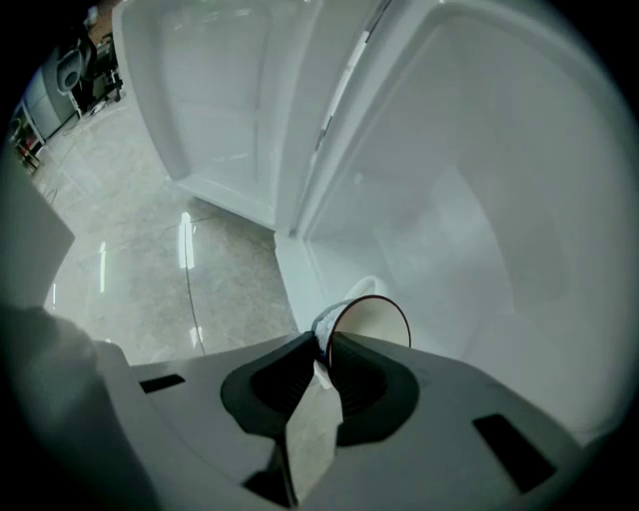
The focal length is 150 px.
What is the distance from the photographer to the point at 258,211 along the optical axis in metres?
0.25

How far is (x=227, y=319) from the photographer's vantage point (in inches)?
9.29

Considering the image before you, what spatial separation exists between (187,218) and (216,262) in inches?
5.28

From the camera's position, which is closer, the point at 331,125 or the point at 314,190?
the point at 331,125

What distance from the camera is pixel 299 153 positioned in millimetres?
125

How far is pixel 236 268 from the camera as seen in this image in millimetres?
268

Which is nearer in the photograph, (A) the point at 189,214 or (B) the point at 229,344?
(B) the point at 229,344

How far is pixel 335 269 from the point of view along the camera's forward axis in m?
0.26

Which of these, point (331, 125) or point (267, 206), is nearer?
point (331, 125)

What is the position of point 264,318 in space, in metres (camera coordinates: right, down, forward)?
(-0.111, 0.115, 0.258)

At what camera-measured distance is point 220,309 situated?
237 mm

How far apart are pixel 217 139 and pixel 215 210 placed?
179 millimetres

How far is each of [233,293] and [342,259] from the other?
21.3 centimetres

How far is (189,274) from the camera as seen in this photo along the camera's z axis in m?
0.23

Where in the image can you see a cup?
(375,322)

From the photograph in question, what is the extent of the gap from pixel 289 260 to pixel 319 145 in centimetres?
18.2

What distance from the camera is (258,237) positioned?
30.0cm

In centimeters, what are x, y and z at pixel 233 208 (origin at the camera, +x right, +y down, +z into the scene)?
(-17.0, -9.2, 25.0)
